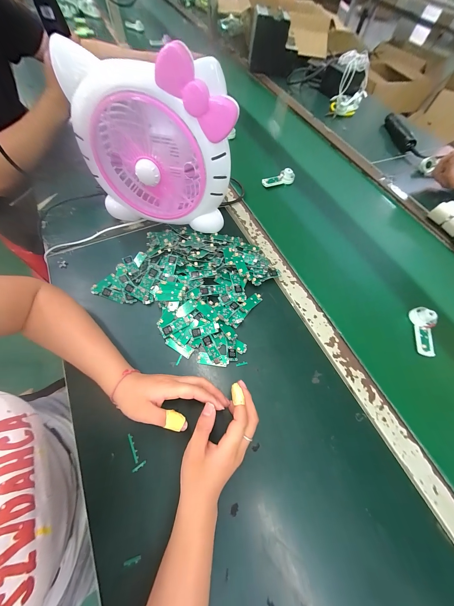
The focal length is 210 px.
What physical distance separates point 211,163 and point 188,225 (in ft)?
0.488

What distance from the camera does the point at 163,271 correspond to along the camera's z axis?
39.3 cm

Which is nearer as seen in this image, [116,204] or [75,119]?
[75,119]

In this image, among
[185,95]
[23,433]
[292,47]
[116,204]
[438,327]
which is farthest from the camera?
[292,47]

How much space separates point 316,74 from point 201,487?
1.330m

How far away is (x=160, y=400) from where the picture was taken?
0.875ft

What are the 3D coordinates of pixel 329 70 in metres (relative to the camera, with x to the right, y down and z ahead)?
(0.397, -0.900, 0.815)

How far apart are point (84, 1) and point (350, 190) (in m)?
1.558

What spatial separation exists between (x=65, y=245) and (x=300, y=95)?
114.7 centimetres

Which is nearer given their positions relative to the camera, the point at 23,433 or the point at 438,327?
the point at 23,433

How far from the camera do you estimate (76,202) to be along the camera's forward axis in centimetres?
48.8

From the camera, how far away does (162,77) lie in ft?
0.918

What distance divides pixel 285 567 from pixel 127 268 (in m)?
0.710

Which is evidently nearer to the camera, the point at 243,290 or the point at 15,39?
the point at 243,290

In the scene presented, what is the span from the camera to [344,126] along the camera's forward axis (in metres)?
0.783

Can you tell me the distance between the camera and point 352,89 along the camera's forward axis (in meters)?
0.869

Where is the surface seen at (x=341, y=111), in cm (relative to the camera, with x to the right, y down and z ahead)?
(41.5, -69.1, 76.0)

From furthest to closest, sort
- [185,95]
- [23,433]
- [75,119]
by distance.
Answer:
[75,119], [185,95], [23,433]

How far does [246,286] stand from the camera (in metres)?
0.409

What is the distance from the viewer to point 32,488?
19.2 centimetres

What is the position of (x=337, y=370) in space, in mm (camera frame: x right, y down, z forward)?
(185, 114, 353)

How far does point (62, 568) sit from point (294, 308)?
1.766 feet

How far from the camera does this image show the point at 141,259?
1.401 feet
